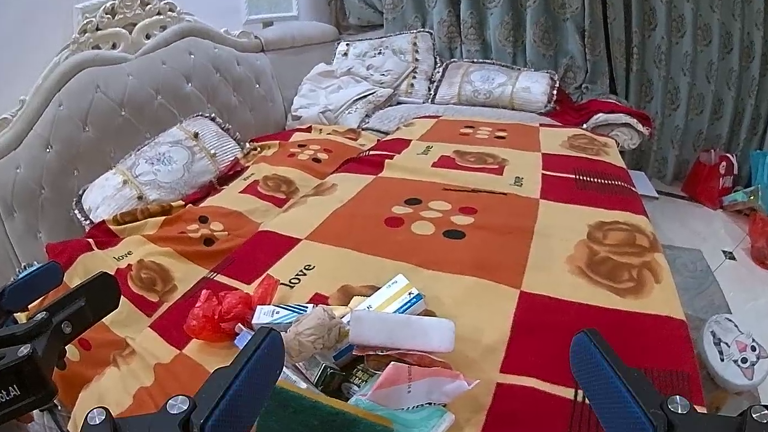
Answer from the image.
**Question:** how big is the white foam block at (402, 331) lengthwise
Answer in centimetres. No need to be exact. Return JSON.
**Answer:** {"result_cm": 9}

**Question:** Set the gripper width for the white foam block at (402, 331): how wide is it? Answer in centimetres. No need to be exact. Return JSON.
**Answer:** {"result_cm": 3}

**Question:** what depth is the tufted grey headboard at
Answer in centimetres. No need to be exact. Return JSON.
**Answer:** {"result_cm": 131}

**Question:** what's the real distance the tufted grey headboard at (246, 80) to the pink packet at (402, 386)
Answer in centimetres. No need to be exact. Return JSON.
**Answer:** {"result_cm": 157}

